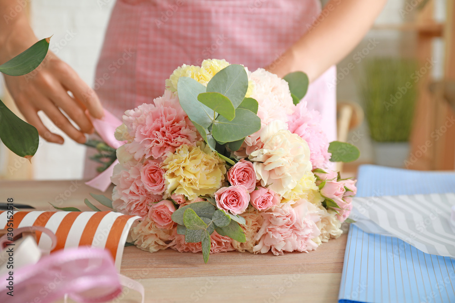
From the viewpoint of this photo, the bouquet of flowers at x=231, y=165 is 24.1 inches away.
The depth at the pink carnation at x=158, y=127 is 23.1 inches.
Looking at the spot at pixel x=23, y=252 and the spot at pixel x=272, y=174, the camera sits closer to the spot at pixel x=23, y=252.
In this image, the depth of the spot at pixel x=252, y=107 is roughly 23.2 inches.
The camera is separated from the spot at pixel x=256, y=151 by 22.9 inches.
